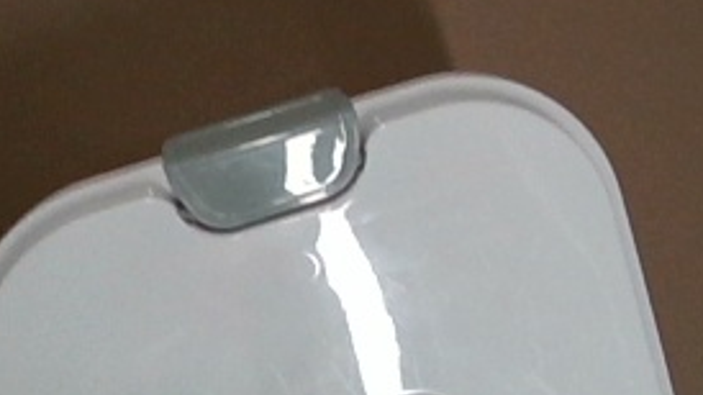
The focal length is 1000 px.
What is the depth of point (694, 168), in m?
0.519
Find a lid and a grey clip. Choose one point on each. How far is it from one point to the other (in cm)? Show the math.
Lid: at (273, 360), depth ~ 34.1 cm
Grey clip: at (268, 165), depth ~ 32.8 cm
Gap across the image ~ 6.8 cm
Depth gap = 34.1 - 32.8 = 1.3 cm
Total distance = sqrt(gap across the image**2 + depth gap**2) = sqrt(6.8**2 + 1.3**2) = 6.9 cm
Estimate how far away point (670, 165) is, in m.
0.517
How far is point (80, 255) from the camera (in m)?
0.327
